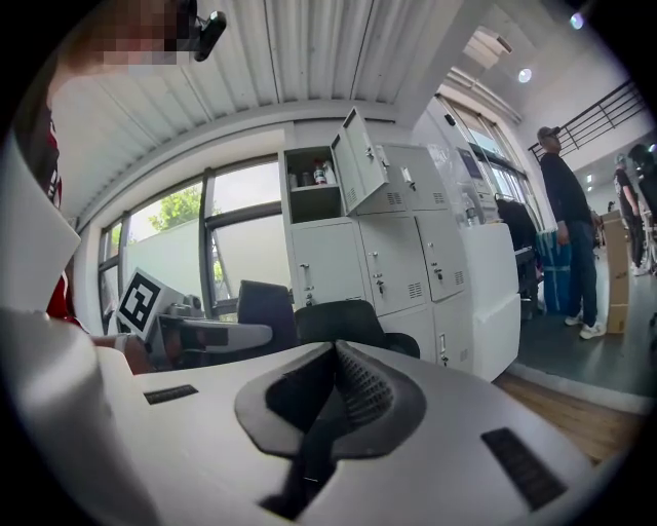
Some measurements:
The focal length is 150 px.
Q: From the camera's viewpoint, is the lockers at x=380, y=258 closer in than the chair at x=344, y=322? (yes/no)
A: No.
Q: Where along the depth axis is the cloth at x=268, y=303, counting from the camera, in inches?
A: 7.3 inches.
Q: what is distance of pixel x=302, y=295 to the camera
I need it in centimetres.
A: 62.4 centimetres.
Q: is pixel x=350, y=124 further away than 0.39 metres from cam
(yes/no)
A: Yes.
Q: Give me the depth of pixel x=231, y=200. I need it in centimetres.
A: 143.1 centimetres.
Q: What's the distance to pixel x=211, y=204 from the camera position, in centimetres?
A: 140.5 centimetres.
